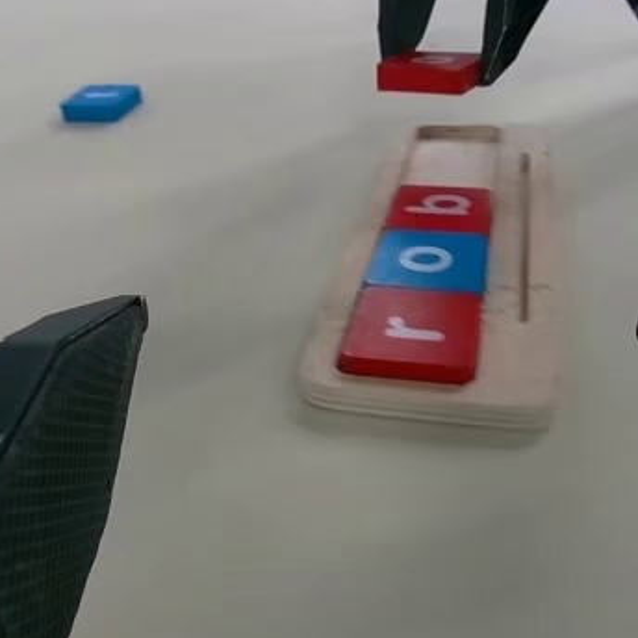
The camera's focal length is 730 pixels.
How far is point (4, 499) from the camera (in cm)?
6.1
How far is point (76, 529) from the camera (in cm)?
7.5
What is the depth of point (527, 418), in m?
0.15
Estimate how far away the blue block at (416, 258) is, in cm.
19.7
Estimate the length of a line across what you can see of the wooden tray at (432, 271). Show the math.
Real span: about 5.6 cm
Edge pixels: (342, 263), (551, 282)
Apparent span = sqrt((551 - 342)^2 + (282 - 263)^2) = 210 px
